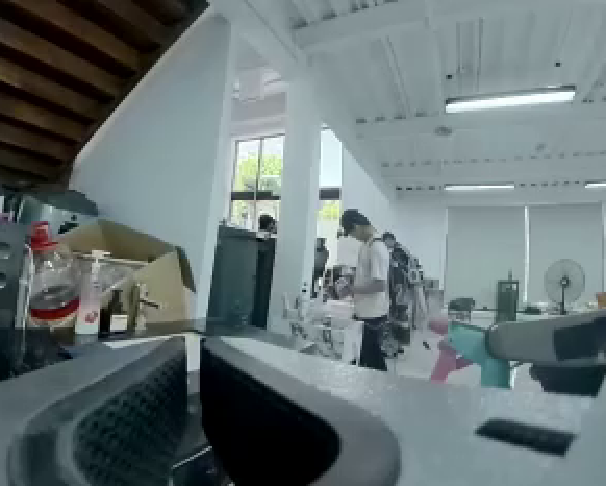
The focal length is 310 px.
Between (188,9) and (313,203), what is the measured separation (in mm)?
1639

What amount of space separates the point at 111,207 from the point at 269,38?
167.2cm

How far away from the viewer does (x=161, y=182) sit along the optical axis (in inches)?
70.19

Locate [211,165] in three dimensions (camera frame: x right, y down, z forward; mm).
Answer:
(-495, -428, 1665)

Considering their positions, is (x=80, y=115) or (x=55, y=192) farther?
(x=80, y=115)

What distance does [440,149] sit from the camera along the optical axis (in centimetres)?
438.1

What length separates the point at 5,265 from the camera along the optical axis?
64.5 centimetres

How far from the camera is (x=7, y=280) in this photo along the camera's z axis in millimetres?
655

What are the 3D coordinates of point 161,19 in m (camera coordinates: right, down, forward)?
(-0.855, -1.506, 1.624)

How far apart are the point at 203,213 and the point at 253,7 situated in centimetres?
130.9

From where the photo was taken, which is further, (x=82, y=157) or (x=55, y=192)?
(x=82, y=157)

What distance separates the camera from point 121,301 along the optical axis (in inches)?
36.03

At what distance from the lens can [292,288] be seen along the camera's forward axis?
231.9 cm

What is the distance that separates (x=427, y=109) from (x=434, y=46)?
1.42m

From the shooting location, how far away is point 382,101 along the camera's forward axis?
132.15 inches

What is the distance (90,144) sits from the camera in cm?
213.4

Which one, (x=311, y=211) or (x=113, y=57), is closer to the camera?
(x=113, y=57)

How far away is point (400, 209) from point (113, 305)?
4937mm

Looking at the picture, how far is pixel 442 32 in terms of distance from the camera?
86.27 inches

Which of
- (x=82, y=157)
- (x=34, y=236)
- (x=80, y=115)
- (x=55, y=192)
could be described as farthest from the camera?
(x=82, y=157)

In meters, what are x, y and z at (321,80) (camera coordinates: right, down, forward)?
(0.234, -1.414, 2.644)

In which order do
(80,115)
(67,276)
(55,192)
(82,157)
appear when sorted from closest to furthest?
(67,276) < (55,192) < (80,115) < (82,157)

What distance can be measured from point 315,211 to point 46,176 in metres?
2.33
